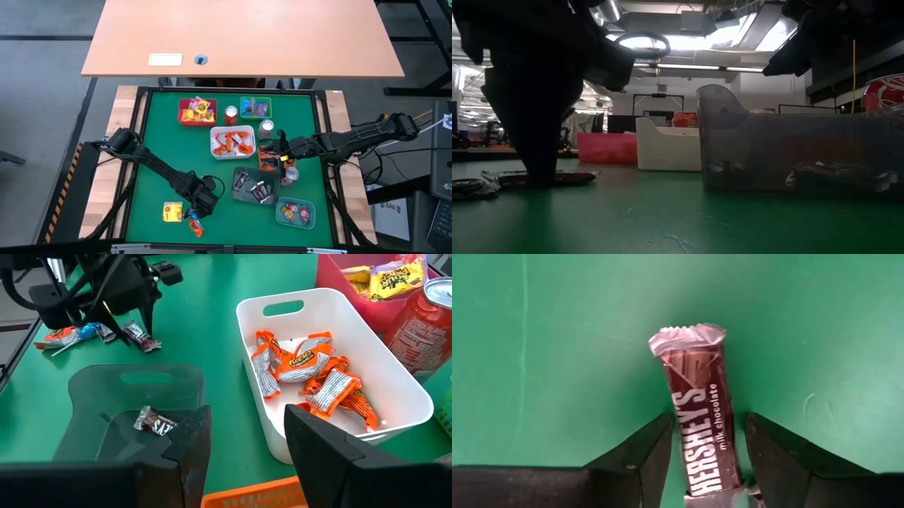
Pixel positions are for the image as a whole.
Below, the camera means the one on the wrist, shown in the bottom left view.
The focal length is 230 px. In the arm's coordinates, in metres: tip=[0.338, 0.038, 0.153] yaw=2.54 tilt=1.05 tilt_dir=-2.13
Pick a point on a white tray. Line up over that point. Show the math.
White tray: at (395, 395)
Where the gripper would land: (247, 496)
Offset right in the image ≈ 0.150 m
Offset up in the image ≈ 0.075 m
Image right, in the arm's axes = (cos(yaw), sin(yaw)) = (cos(2.54), sin(2.54)) = (-0.824, 0.566)
Image up, in the arm's axes = (-sin(yaw), cos(yaw)) = (-0.566, -0.824)
Move = offset right · image right + offset up · image up = 0.150 · (-0.824, 0.566) + 0.075 · (-0.566, -0.824) = (-0.166, 0.023) m
Target = tip + move = (0.338, 0.038) + (-0.166, 0.023) = (0.172, 0.061) m
Length of the move = √((-0.166)² + 0.023²) = 0.168 m
Lined up before the move (within 0.02 m)? 0.168 ≥ 0.02, so no
